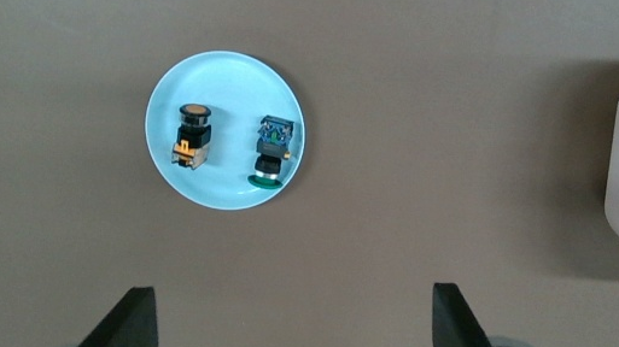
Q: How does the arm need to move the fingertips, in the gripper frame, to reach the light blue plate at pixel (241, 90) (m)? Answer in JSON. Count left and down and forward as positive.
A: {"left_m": 0.088, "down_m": -0.060, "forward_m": 0.378}
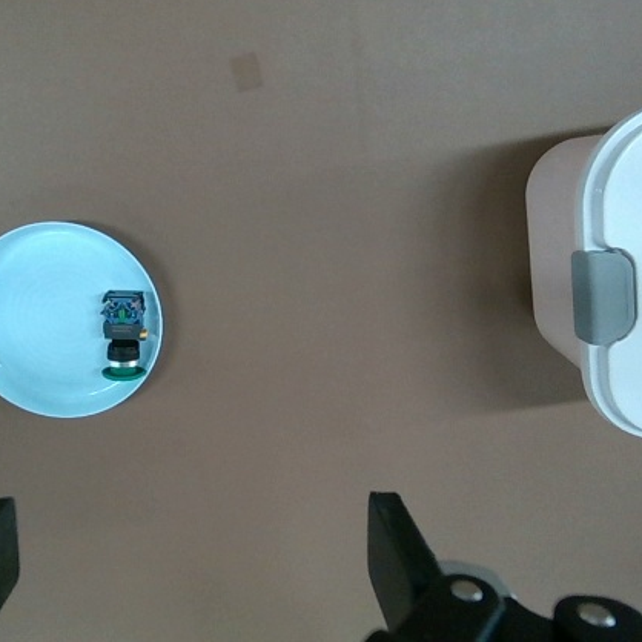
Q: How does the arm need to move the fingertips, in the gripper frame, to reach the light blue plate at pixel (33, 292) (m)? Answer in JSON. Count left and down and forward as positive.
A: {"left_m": 0.176, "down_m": -0.017, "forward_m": 0.387}
